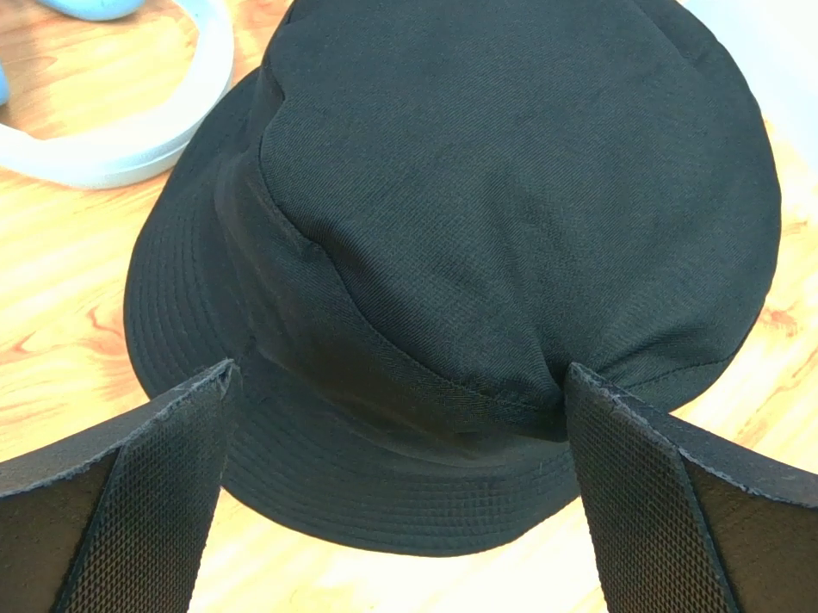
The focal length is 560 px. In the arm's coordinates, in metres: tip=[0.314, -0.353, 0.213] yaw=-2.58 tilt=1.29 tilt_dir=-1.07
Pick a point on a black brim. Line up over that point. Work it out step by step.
Black brim: pixel (373, 499)
Going straight down, the gripper lands at: (399, 379)
Offset right in the image ≈ 0.009 m (measured in the arm's xy plane; from this camera angle, the point appears left of the landing spot)
Offset up in the image ≈ -0.023 m
Image right, in the arm's axes = (cos(yaw), sin(yaw)) = (cos(-2.58), sin(-2.58)) = (-0.846, -0.533)
Image up, in the arm's axes = (-sin(yaw), cos(yaw)) = (0.533, -0.846)
Move = offset right × image right + offset up × image up = 0.009 × (-0.846, -0.533) + (-0.023) × (0.533, -0.846) = (-0.020, 0.015) m
Goal = tip + move = (0.314, -0.353) + (-0.020, 0.015) = (0.294, -0.338) m
Length of the move = √((-0.020)² + 0.015²) = 0.025 m
Already lined up (within 0.02 m)? 0.025 ≥ 0.02, so no
